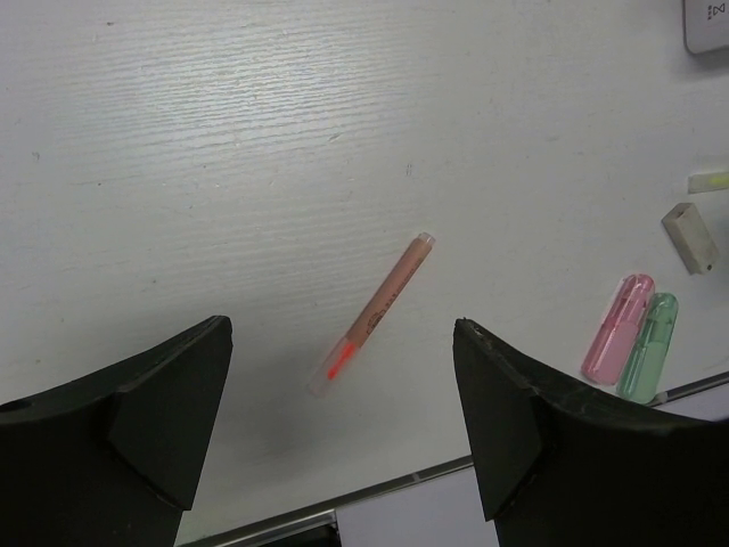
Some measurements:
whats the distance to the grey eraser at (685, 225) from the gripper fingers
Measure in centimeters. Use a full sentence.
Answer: The straight-line distance between the gripper tips and the grey eraser at (685, 225) is 30.5 centimeters.
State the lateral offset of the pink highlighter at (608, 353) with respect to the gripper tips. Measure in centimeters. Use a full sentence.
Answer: To line the gripper up with the pink highlighter at (608, 353), it needs to move 18.9 centimeters to the right.
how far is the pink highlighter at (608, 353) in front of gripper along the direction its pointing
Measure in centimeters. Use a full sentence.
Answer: The approach depth from the fingertips to the pink highlighter at (608, 353) is about 8.1 centimeters.
